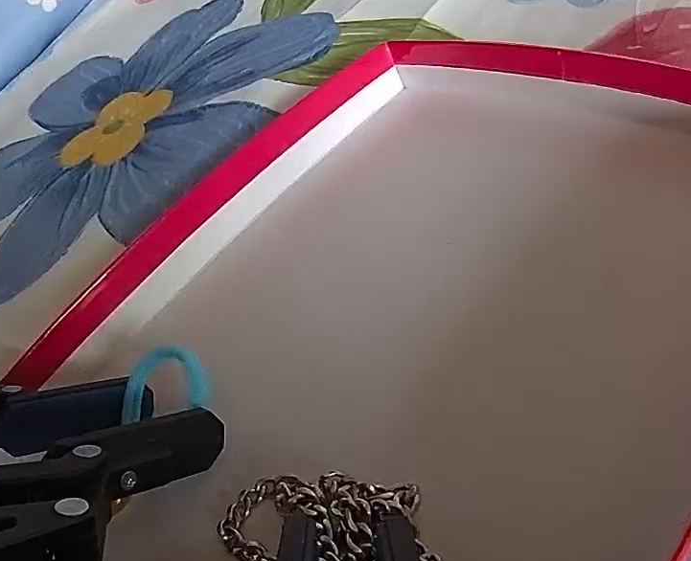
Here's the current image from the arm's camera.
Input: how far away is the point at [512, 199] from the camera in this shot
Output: 20.7 centimetres
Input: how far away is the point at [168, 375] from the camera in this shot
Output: 20.3 centimetres
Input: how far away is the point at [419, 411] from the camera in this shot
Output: 15.8 centimetres
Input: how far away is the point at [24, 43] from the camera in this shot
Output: 48.9 centimetres
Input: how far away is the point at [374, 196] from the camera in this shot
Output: 23.5 centimetres
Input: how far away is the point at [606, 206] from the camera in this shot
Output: 18.8 centimetres
